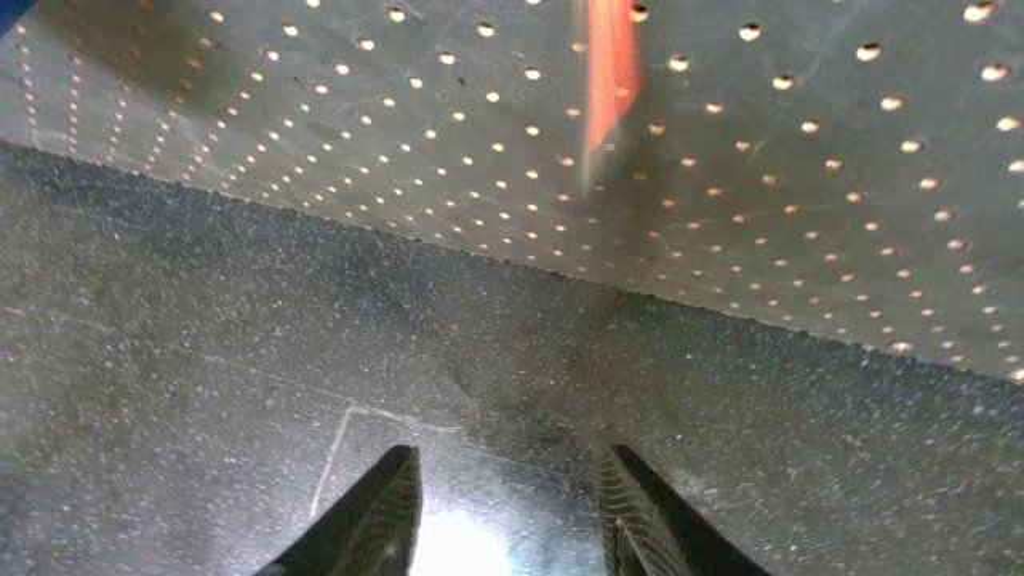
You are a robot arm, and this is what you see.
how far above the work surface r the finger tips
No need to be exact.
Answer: I'd estimate 0.17 meters.
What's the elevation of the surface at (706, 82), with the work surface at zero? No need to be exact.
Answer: Its height is 0.15 meters.
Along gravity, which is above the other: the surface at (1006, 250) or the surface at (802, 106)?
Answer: The surface at (802, 106) is higher.
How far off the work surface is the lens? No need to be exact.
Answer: The camera is at 0.27 meters.
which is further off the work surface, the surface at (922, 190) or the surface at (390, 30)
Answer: The surface at (390, 30) is higher.
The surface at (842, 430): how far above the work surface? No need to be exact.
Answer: It's 0.00 meters up.
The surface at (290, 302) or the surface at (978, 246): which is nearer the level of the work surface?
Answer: The surface at (290, 302) is lower.
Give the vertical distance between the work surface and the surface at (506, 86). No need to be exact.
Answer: Its height is 0.14 meters.
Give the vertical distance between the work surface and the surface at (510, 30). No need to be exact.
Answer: It's 0.16 meters up.
